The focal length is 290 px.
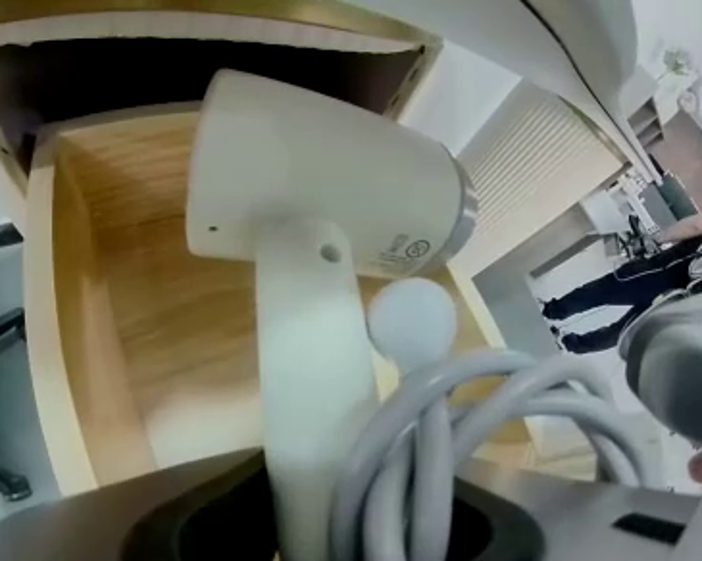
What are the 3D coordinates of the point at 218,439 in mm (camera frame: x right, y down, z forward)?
(-86, 104, 162)

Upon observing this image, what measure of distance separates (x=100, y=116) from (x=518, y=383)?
0.757ft

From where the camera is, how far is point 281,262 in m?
0.082

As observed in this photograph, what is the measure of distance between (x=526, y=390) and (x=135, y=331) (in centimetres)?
21.9

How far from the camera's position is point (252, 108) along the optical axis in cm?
7.9

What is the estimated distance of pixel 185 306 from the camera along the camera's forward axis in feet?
0.626

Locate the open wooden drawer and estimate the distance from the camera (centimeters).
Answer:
(91,335), 11.1 centimeters

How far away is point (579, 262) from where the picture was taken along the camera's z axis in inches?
74.98

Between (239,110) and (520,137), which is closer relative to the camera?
(239,110)

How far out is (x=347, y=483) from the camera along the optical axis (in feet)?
0.191

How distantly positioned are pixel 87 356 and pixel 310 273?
0.114 m

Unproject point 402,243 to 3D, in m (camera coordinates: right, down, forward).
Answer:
(0.020, -0.014, 0.109)

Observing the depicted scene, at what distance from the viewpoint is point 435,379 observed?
64mm

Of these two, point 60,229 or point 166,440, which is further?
point 166,440

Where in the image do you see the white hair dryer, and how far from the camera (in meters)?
[322,200], 0.092 meters

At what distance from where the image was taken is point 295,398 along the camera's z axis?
6.9 centimetres

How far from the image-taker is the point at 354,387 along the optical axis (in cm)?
7.2

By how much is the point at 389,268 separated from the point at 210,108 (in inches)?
3.36

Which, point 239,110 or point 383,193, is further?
point 383,193
